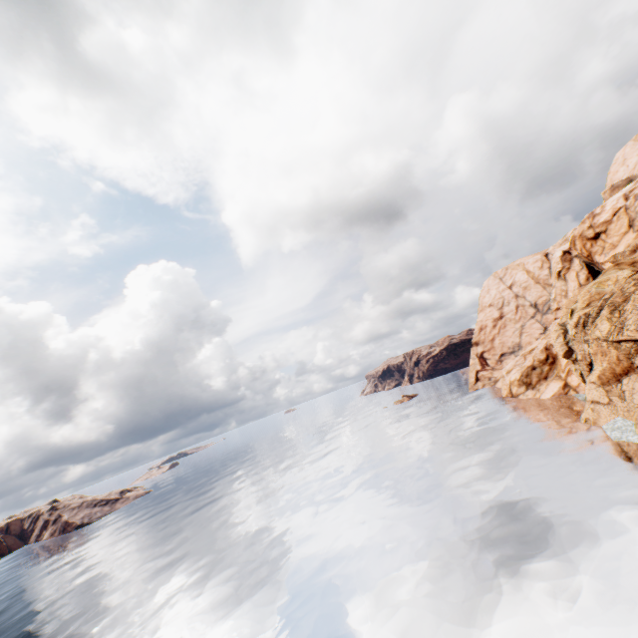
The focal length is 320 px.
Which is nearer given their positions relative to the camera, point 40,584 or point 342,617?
point 342,617

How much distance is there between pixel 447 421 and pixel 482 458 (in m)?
24.0

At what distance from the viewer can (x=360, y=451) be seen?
64188 mm

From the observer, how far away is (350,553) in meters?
28.9

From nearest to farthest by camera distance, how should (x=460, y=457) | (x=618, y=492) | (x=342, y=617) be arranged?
(x=342, y=617) → (x=618, y=492) → (x=460, y=457)

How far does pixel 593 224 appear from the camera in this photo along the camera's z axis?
52.3 meters

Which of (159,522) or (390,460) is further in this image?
(159,522)

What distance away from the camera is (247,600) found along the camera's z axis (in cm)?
2758

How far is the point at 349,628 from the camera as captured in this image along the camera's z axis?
803 inches

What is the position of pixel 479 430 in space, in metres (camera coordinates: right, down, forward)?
(24.79, 17.12, 49.12)

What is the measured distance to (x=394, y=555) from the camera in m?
26.2

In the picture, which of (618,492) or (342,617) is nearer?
(342,617)

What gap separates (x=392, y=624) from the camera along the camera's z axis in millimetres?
19469

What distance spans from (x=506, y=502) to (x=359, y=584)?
1420cm

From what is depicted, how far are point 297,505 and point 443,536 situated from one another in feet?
85.0

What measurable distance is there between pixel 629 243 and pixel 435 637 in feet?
186

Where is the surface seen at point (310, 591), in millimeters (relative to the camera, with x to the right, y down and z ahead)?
(-680, 21888, 25609)

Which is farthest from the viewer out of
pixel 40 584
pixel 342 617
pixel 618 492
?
pixel 40 584

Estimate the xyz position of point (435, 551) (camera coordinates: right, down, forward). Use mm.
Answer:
(8993, 18026, 24703)

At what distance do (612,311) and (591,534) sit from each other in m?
27.6

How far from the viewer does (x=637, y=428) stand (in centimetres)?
3055

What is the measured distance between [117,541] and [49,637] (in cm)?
3479

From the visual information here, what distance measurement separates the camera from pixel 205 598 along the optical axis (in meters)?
30.6
